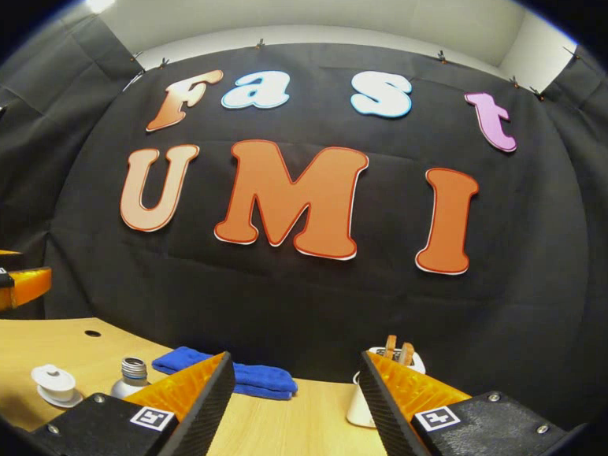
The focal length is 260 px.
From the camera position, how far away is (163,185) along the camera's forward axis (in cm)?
66.1

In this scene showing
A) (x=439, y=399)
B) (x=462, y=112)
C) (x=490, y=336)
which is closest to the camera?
(x=439, y=399)

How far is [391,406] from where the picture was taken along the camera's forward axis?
3.01 inches

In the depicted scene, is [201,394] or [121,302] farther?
[121,302]

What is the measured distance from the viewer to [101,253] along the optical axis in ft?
2.097

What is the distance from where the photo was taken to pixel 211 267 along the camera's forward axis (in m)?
0.592

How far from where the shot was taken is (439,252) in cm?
56.7

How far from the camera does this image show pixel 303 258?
1.913ft

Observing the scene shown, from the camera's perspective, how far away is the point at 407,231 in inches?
23.07

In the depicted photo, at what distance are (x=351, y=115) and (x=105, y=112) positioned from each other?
1156mm

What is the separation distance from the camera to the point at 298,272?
0.578m

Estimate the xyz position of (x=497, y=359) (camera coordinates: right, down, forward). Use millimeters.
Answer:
(581, 420, 484)

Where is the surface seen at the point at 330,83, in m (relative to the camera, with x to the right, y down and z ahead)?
(0.090, -0.545, 0.713)

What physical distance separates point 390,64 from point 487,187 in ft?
1.991

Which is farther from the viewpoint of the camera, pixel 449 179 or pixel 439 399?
pixel 449 179

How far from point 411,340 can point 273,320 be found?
13.92 inches

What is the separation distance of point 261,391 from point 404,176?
0.674m

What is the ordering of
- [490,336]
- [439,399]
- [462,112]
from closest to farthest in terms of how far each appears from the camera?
[439,399] → [490,336] → [462,112]

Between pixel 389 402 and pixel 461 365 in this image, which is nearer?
pixel 389 402

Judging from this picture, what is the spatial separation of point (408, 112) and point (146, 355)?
1.074 metres

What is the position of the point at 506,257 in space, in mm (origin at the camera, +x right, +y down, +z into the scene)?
(569, 80, 541)

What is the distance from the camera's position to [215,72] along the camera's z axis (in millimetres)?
787

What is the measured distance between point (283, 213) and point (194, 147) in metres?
0.365
